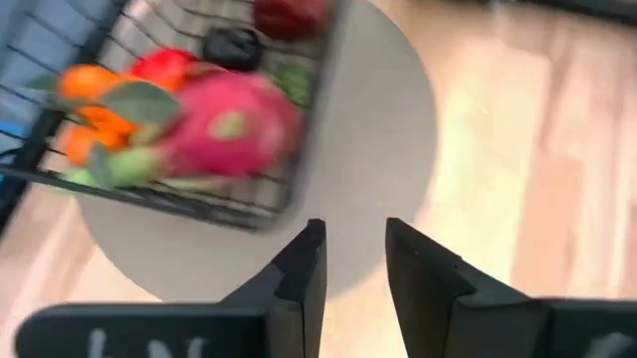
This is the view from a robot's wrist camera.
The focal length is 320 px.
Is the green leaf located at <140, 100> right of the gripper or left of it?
Left, that's it.
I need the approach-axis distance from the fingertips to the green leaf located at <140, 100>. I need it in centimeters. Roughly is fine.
Approx. 14 cm.
